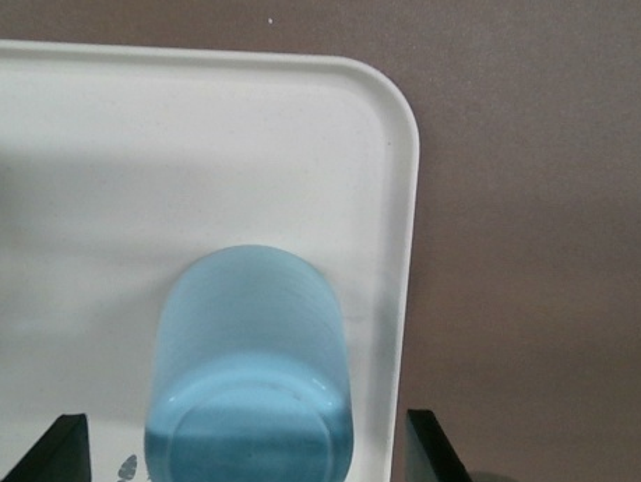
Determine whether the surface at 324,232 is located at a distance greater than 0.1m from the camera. Yep
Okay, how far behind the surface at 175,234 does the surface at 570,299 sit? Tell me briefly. Roughly 0.032m.
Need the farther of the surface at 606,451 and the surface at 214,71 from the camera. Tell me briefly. The surface at 606,451, I'd say.
